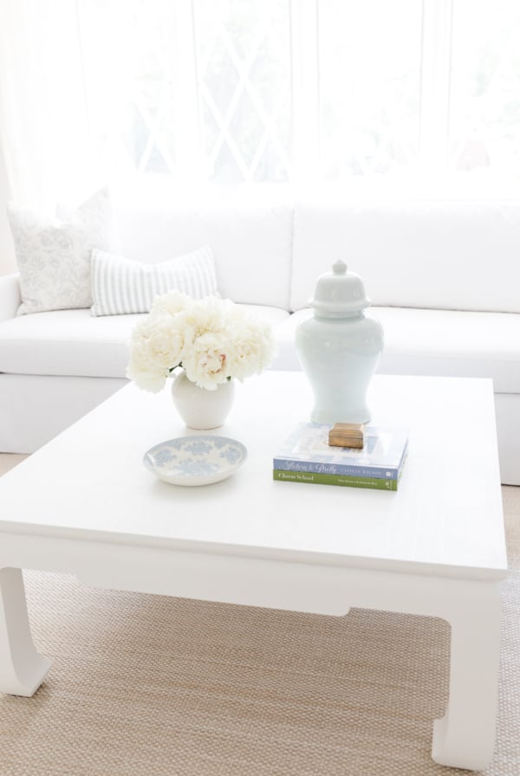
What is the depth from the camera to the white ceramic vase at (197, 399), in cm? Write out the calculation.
Edges: (171, 395), (234, 395)
Physical size parallel to the image plane ≈ 13.0 cm
Apparent size = 234 − 171 = 63 px
Focal length ≈ 790 px
Depth = focal length × physical size ÷ apparent size = 790 × 13.0 ÷ 63 = 163.0 cm
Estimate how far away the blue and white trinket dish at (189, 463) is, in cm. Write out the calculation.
Edges: (144, 457), (246, 457)
Physical size parallel to the image plane ≈ 19.2 cm
Apparent size = 246 − 144 = 102 px
Depth = focal length × physical size ÷ apparent size = 790 × 19.2 ÷ 102 = 148.7 cm
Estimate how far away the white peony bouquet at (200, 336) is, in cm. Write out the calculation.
Edges: (130, 342), (273, 342)
Physical size parallel to the image plane ≈ 28.3 cm
Apparent size = 273 − 130 = 143 px
Depth = focal length × physical size ÷ apparent size = 790 × 28.3 ÷ 143 = 156.3 cm
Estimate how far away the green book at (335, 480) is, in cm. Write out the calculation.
Edges: (272, 475), (397, 485)
Physical size parallel to the image plane ≈ 22.3 cm
Apparent size = √((397 − 272)² + (485 − 475)²) = 125 px
Depth = focal length × physical size ÷ apparent size = 790 × 22.3 ÷ 125 = 140.9 cm
